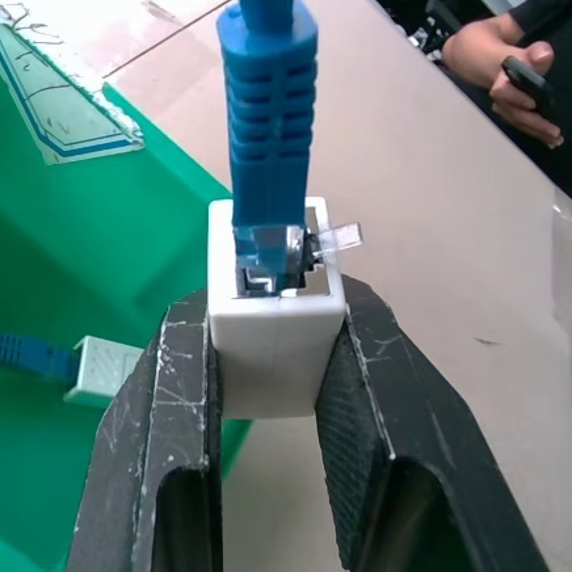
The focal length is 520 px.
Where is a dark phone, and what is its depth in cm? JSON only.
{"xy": [522, 74], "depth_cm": 65.9}
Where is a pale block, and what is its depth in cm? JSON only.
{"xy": [88, 370], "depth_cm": 18.1}
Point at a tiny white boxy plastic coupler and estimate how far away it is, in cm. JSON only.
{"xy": [272, 329], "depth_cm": 7.2}
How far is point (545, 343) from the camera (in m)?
0.371
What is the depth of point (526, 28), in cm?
82.1
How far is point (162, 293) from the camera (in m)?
0.214
